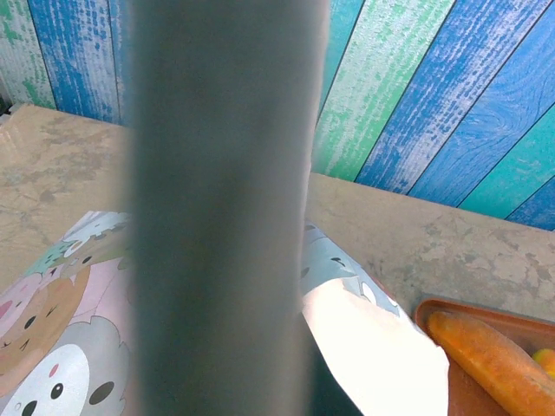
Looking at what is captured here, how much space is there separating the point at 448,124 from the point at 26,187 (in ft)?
1.80

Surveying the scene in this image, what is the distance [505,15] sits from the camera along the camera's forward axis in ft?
1.21

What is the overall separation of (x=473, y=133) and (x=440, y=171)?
75mm

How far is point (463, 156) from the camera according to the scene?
1.665 feet

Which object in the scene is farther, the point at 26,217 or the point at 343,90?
the point at 343,90

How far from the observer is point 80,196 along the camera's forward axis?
0.40 meters

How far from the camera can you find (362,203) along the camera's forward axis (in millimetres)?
514

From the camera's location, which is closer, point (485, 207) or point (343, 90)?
point (343, 90)

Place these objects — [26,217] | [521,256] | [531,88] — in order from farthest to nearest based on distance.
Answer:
[521,256]
[531,88]
[26,217]

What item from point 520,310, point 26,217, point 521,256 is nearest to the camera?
point 26,217

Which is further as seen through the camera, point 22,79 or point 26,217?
point 22,79

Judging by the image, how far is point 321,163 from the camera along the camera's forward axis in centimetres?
54.1

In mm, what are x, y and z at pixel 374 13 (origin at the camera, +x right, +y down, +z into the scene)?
(108, -221, 380)

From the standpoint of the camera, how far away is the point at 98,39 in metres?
0.42

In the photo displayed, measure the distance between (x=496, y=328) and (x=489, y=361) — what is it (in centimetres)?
11.2

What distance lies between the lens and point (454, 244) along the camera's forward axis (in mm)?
505

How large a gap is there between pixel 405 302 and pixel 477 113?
0.899 feet

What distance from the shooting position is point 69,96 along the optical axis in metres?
0.49

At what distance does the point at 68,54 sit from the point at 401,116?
45.4 cm

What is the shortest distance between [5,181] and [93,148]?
0.346 feet

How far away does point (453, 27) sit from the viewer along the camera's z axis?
0.38 m

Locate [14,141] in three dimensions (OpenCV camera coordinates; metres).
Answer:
(-0.342, -0.086, 0.432)

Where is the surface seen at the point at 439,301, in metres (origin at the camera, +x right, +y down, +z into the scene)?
(0.200, 0.116, 0.420)
